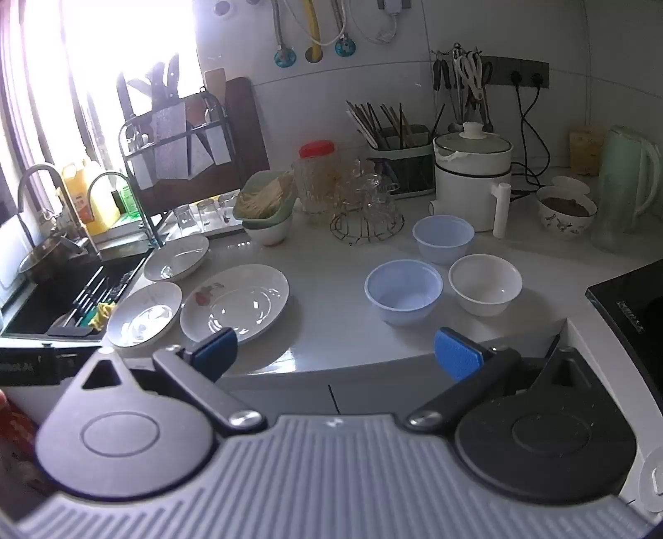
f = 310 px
Prompt: Quick one: depth of the surface at (x=452, y=282)? Measure in centimeters. Just the number.
Response: 43.0

Prompt: Camera-wise, the surface at (x=522, y=320) or the surface at (x=468, y=152), which is closer?
Response: surface at (x=522, y=320)

Prompt: How far does the camera sit from the surface at (x=328, y=350)? Measure in centimeters. Just the number.
Response: 41.8

Prompt: Which lies at the greater depth: the surface at (x=272, y=327) or the surface at (x=316, y=50)?
Response: surface at (x=316, y=50)

Prompt: Give me the range from the camera to the surface at (x=417, y=29). Measure in centimeters. Just the number.
Response: 61.8

Prompt: How far is the surface at (x=328, y=350) to the surface at (x=452, y=282)? Measure in centimeters. Just the number.
Response: 20.8

Prompt: The surface at (x=417, y=29) from the surface at (x=522, y=320), distance? Measure in centimeters. Just the number.
Response: 72.5

Prompt: Measure how far the surface at (x=468, y=152) and the surface at (x=316, y=50) are from each other. Measure in centimeters. Just the number.
Response: 45.8

